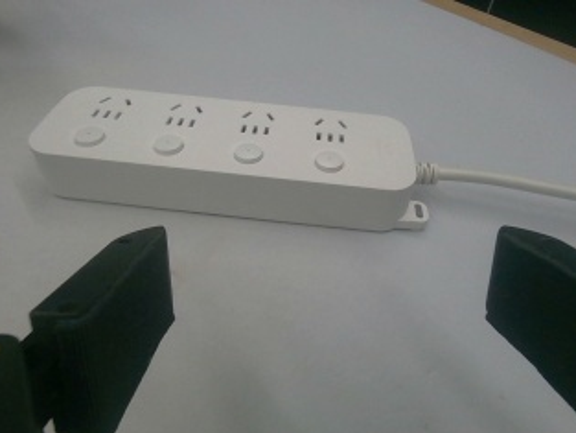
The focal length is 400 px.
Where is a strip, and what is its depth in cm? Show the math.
Pixel: (227, 153)
Edges: (30, 137), (414, 177)
Size in the image = sqrt((414 - 30)^2 + (177 - 137)^2) = 386 px
Physical size: about 19.9 cm
Depth = focal length * physical size / size in the image = 400 * 19.9 / 386 = 20.6 cm
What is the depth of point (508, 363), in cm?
17.3
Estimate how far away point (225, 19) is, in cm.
41.0
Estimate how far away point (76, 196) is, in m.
0.22
